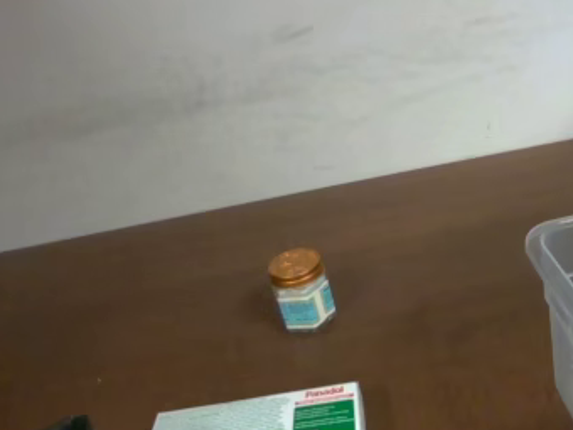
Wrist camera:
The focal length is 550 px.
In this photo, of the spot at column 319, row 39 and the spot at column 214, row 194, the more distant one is the spot at column 214, row 194.
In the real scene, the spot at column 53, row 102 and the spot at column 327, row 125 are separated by 29.6 centimetres, point to point.
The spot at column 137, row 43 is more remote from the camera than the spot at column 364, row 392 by 26.4 centimetres.
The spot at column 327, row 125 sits 61.4 centimetres from the camera.
